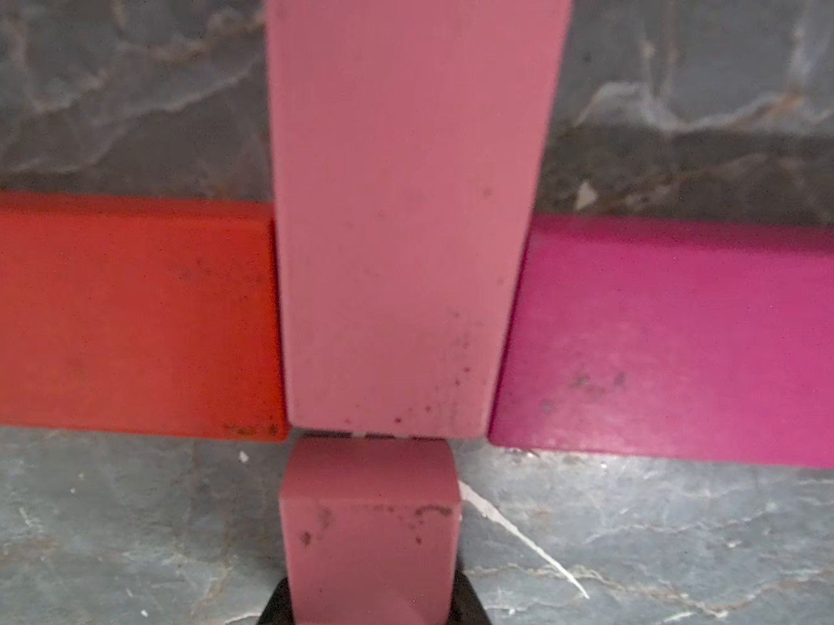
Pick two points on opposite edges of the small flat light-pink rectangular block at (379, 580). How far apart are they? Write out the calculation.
Actual size ≈ 2.8 cm
Edge pixels: (289, 578), (452, 582)
Apparent size = √((452 - 289)² + (582 - 578)²) = 163 px
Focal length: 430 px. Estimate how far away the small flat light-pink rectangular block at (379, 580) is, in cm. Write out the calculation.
Depth = focal length × actual size / apparent size = 430 × 2.8 / 163 = 7.4 cm
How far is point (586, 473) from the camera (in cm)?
8.0
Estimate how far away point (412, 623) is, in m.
0.08
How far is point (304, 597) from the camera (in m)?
0.07
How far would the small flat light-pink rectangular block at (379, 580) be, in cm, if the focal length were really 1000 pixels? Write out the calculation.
Depth = focal length × actual size / apparent size = 1000 × 2.8 / 163 = 17.2 cm
